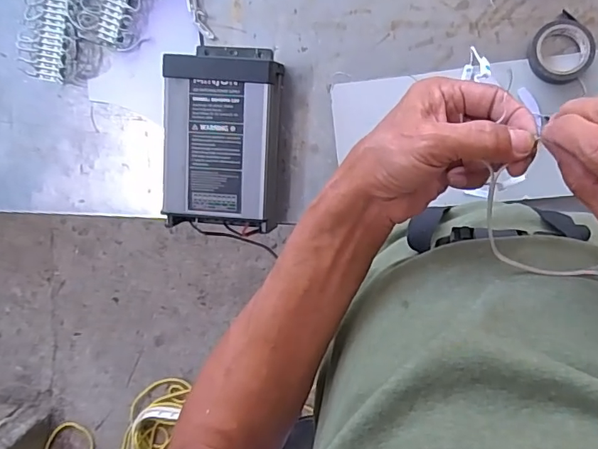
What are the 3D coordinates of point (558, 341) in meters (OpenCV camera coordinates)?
(0.144, 0.064, 0.255)

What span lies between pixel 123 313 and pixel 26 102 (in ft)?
3.35

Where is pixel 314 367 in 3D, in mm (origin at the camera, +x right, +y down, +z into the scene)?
(14, 101, 362)

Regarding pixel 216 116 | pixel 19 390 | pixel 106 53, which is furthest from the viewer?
pixel 19 390

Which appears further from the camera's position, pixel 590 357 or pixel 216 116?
pixel 216 116

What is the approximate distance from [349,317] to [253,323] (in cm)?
7.7

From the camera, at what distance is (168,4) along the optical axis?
1.668ft

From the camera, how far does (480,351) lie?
0.819 feet

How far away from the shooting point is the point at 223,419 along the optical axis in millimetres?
343

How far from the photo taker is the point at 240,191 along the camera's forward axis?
19.34 inches

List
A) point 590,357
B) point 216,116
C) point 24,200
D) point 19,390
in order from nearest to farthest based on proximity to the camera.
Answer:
point 590,357
point 216,116
point 24,200
point 19,390

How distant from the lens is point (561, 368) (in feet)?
0.76

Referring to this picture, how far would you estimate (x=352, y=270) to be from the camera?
0.33 metres

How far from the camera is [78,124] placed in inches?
22.64

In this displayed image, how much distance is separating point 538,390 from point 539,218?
171 mm

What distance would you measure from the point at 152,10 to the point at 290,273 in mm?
359

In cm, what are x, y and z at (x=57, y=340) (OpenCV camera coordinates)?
(-70.6, 33.2, 159.7)

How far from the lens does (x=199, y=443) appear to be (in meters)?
0.35

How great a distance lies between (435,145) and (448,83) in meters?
0.06

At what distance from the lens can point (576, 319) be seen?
0.26 metres

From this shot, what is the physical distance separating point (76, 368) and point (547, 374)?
5.227 feet

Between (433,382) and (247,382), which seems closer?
(433,382)

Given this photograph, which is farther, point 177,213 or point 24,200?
point 24,200
